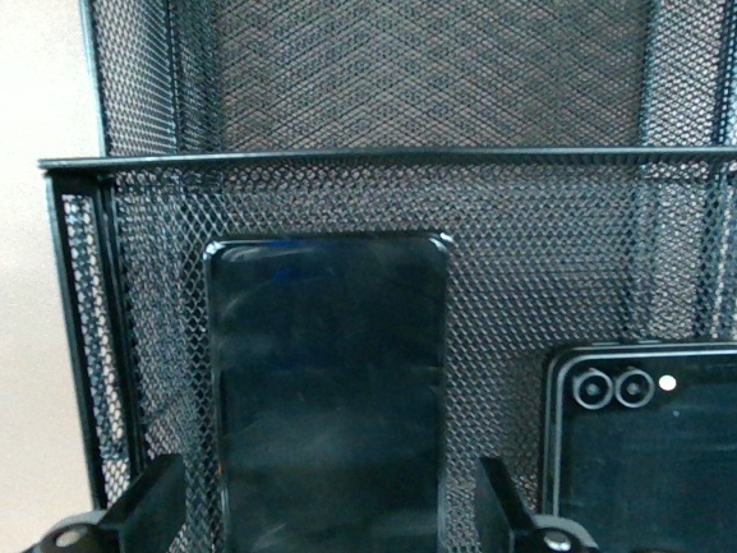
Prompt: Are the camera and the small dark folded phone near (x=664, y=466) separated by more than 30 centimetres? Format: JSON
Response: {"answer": false}

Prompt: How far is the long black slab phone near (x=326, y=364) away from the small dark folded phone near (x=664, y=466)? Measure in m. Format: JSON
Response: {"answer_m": 0.113}

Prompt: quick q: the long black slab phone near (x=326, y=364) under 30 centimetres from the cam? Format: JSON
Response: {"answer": true}

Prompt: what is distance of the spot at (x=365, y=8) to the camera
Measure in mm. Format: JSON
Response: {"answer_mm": 264}

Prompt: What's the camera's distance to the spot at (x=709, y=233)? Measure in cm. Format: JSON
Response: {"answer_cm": 22.8}

